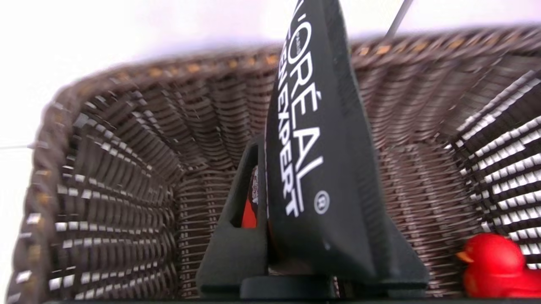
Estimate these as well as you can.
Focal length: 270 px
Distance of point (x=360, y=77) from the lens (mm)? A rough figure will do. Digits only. 156
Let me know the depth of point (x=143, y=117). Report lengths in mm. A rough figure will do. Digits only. 163
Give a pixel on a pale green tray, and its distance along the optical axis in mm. not visible
